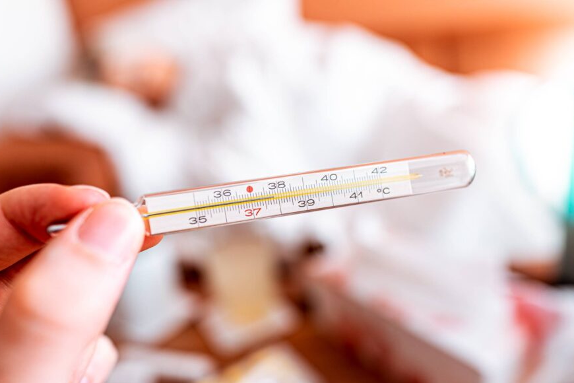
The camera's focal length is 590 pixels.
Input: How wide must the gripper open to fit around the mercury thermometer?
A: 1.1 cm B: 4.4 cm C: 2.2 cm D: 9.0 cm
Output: A
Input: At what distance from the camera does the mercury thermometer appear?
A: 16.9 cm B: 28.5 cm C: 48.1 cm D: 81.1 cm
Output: A
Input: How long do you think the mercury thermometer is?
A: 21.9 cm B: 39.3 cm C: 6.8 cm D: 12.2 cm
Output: D
